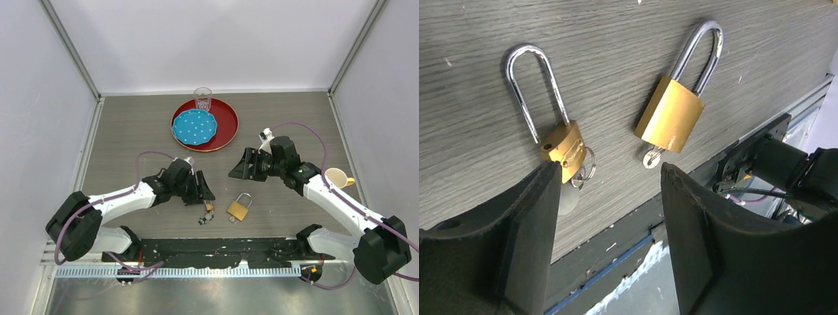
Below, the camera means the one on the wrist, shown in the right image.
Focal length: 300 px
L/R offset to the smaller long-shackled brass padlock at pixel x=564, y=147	Left: 27 mm.
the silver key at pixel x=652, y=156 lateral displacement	Right: 32 mm.
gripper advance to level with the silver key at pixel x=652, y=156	64 mm.
